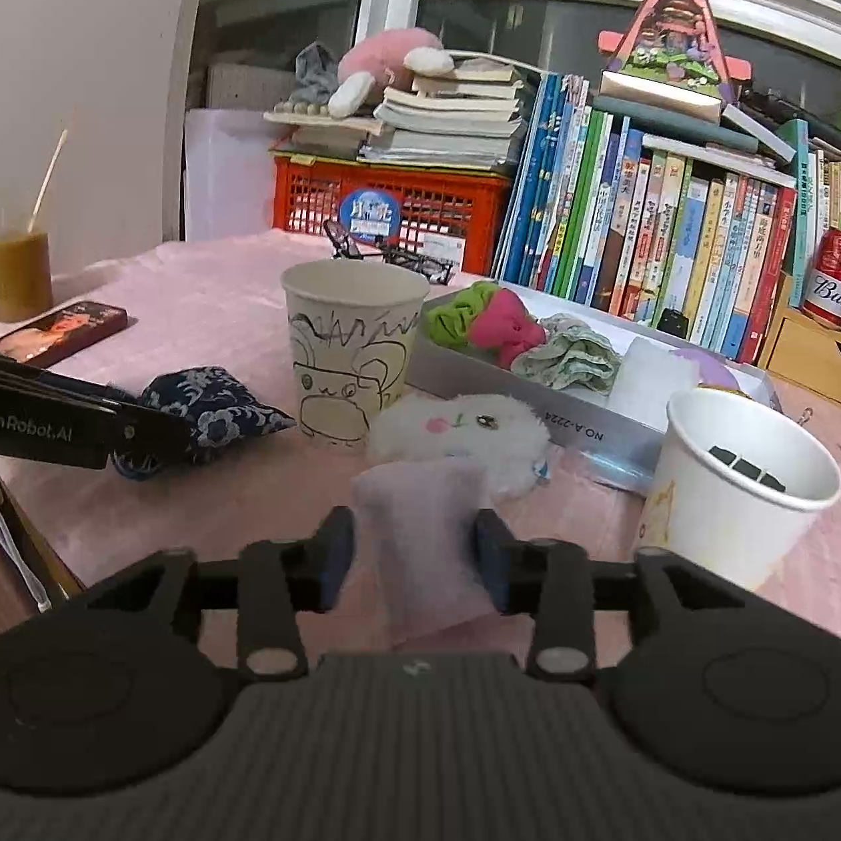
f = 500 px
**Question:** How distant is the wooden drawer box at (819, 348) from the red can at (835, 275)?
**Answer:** Roughly 9.2 cm.

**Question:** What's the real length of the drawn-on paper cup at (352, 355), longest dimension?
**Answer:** Roughly 10.3 cm.

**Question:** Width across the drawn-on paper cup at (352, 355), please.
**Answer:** Roughly 6.0 cm.

